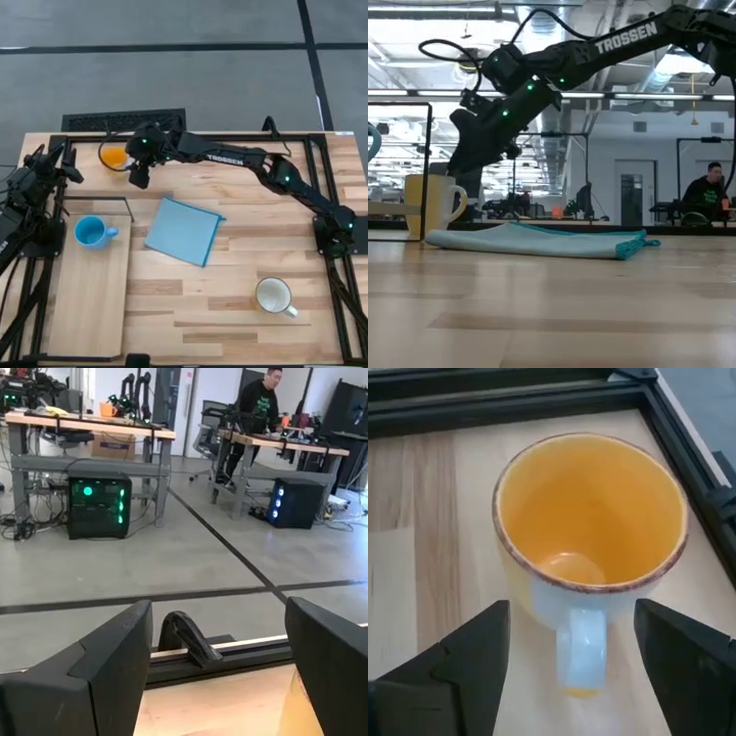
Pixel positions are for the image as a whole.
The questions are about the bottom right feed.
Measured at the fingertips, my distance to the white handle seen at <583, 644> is 37mm.
